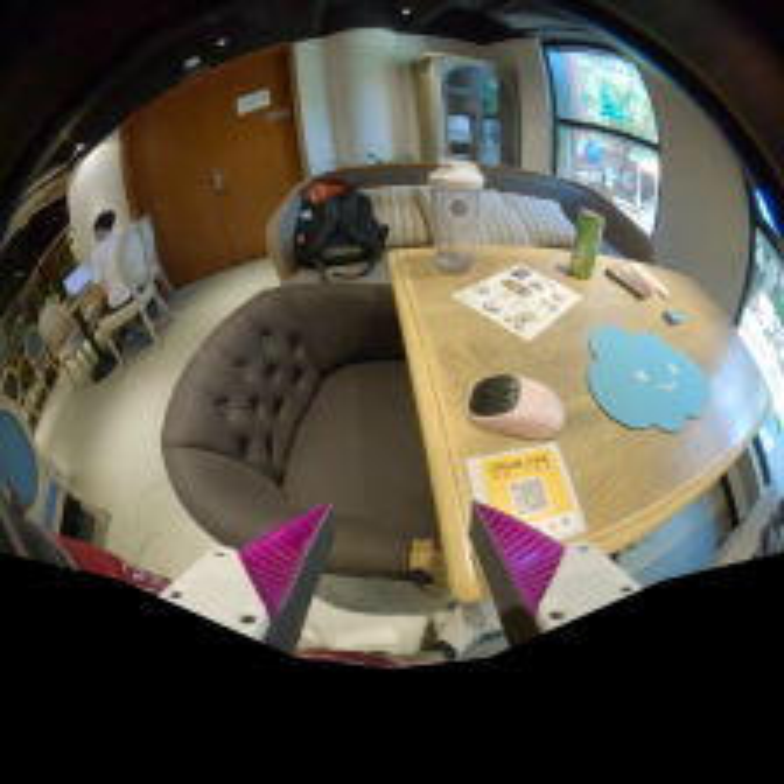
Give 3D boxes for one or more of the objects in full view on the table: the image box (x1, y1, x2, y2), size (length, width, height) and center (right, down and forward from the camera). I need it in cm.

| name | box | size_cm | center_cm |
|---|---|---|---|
| pink computer mouse | [469, 374, 564, 441] | [10.3, 5.4, 3.7] | [13.0, 1.8, 29.9] |

